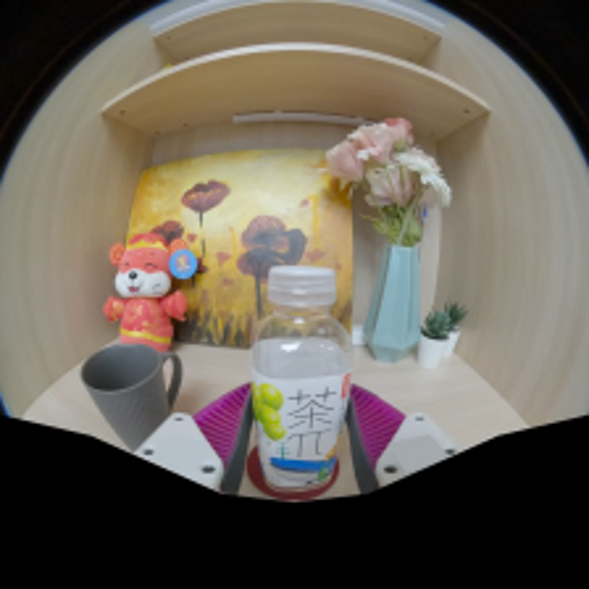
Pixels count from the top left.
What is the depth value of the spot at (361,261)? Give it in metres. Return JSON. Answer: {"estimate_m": 0.485}
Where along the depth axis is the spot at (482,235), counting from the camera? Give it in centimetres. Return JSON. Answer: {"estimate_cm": 30.9}
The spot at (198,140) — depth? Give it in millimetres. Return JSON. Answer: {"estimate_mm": 433}
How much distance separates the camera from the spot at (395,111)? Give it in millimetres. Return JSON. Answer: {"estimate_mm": 323}
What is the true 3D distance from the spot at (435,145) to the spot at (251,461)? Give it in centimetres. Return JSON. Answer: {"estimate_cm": 70.9}
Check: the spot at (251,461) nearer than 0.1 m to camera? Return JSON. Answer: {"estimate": false}
